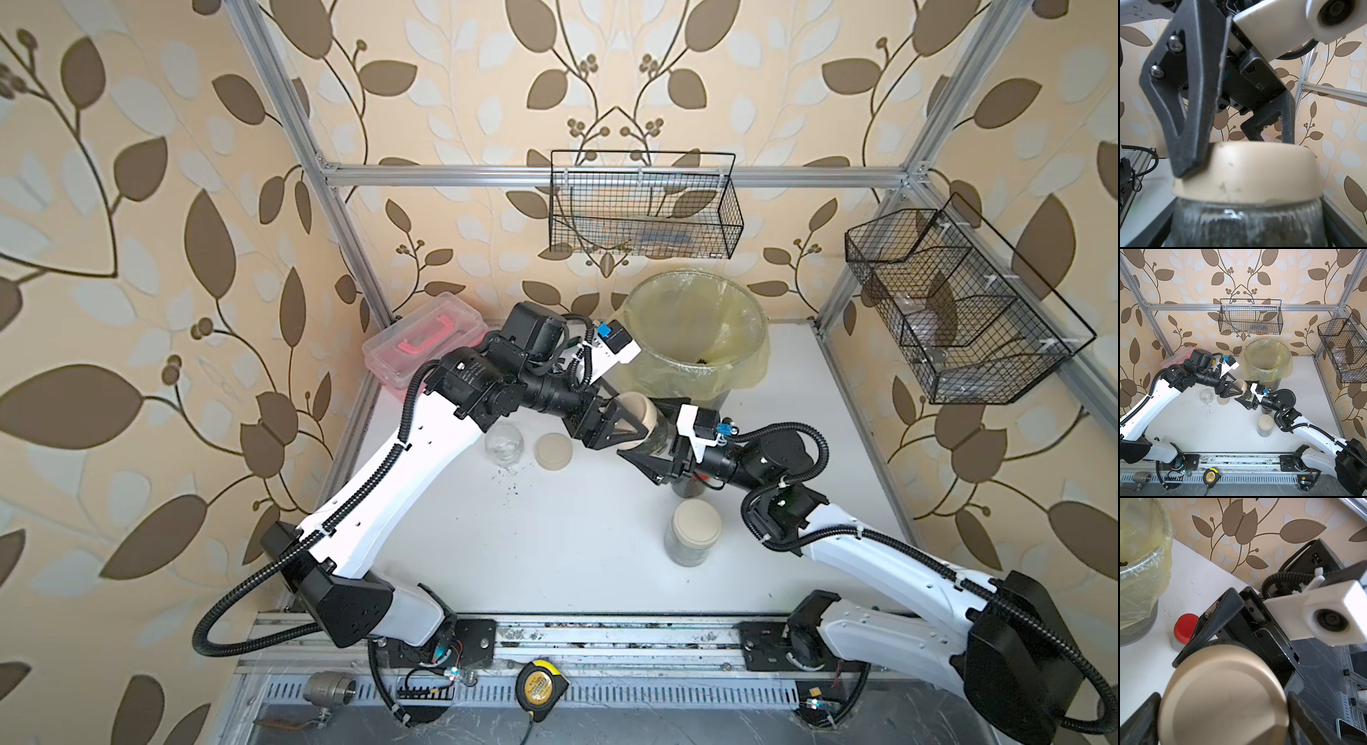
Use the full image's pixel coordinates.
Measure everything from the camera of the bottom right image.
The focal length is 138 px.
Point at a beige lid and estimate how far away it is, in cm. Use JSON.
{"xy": [1223, 697], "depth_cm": 8.1}
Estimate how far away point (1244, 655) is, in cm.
8.4
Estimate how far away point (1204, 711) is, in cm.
8.0
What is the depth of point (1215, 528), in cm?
61.1
